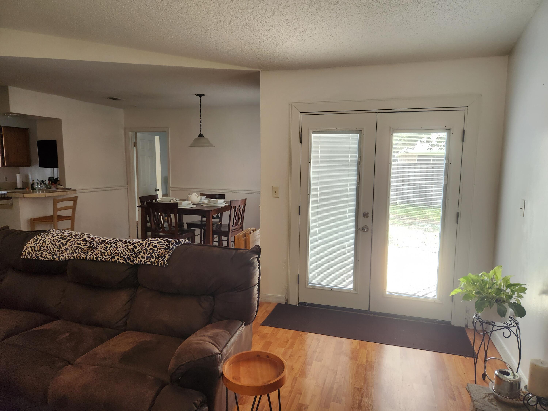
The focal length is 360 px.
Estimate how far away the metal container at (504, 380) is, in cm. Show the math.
Opposite edges: (493, 357), (513, 398)
Actual span ≈ 24.8 cm
Span in pixels = √((513 - 493)² + (398 - 357)²) = 46 px
Distance from the camera = focal length × actual span / span in pixels = 360 × 24.8 / 46 = 194.1 cm
